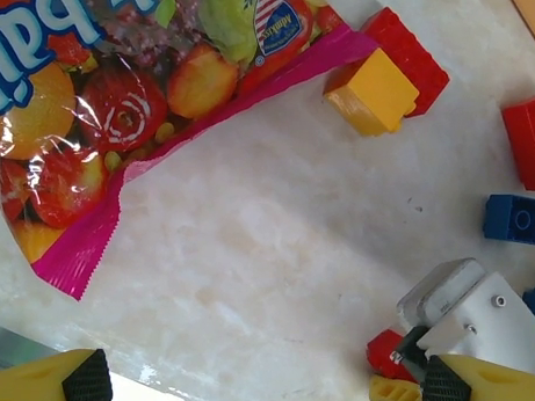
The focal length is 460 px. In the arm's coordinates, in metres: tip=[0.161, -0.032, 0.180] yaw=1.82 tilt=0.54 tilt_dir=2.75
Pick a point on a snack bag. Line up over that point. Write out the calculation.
Snack bag: at (110, 65)
Going straight down, the gripper lands at: (161, 259)
Offset right in the picture ≈ -0.028 m
Offset up in the picture ≈ 0.093 m
Picture right, in the arm's axes = (cos(yaw), sin(yaw)) = (cos(1.82), sin(1.82)) = (-0.247, 0.969)
Picture up, in the arm's axes = (-sin(yaw), cos(yaw)) = (-0.969, -0.247)
Move = offset right × picture right + offset up × picture up = -0.028 × (-0.247, 0.969) + 0.093 × (-0.969, -0.247) = (-0.083, -0.050) m
Goal = tip + move = (0.161, -0.032) + (-0.083, -0.050) = (0.078, -0.082) m
Distance to move = √((-0.083)² + (-0.050)²) = 0.097 m
Lined up already (within 0.02 m)? 0.097 ≥ 0.02, so no
